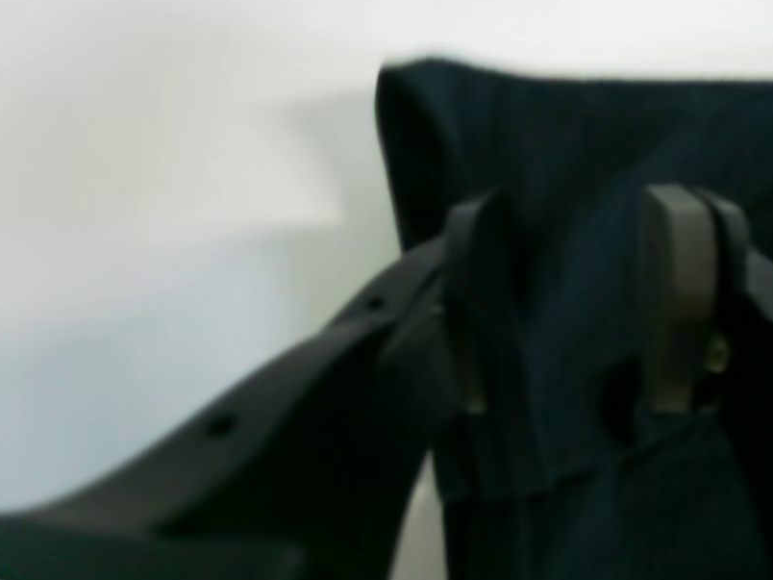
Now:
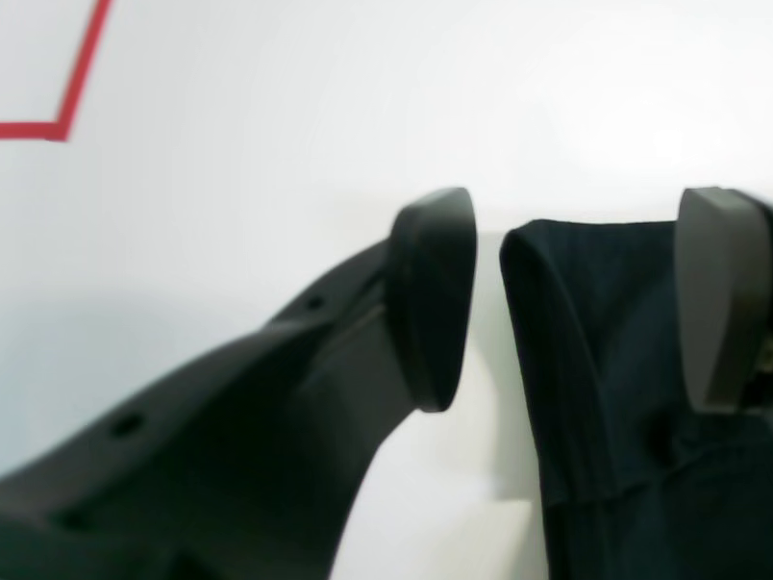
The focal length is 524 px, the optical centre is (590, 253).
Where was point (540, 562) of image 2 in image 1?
[438, 569]
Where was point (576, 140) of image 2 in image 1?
out of view
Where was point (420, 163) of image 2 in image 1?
out of view
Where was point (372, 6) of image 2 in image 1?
out of view
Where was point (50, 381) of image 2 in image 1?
out of view
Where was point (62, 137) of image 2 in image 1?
out of view
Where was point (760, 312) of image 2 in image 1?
on the gripper
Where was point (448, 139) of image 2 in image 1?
out of view
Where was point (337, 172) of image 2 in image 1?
out of view
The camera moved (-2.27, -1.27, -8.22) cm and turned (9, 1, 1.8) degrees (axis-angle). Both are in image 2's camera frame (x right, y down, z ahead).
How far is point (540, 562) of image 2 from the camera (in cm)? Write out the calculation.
Same point in image 1: (438, 569)
Lens distortion: small
Without the rotation = (438, 569) rotated by (-9, -1, -1.8) degrees = (422, 702)
Disparity in y = 702 - 562 = 140 px
Pixels from centre = 702 - 253 = 449 px
Depth = (focal length * move down - pixels from centre * move ahead) / disparity = (524 * (-1.27) - 449 * (-8.22)) / 140 = (-665.48 - (-3690.78)) / 140 = 3025.3 / 140 = 21.6 cm
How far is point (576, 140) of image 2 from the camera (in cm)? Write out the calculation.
Same point in image 1: out of view, so can't triangulate
Estimated depth ≈ 27.5 cm
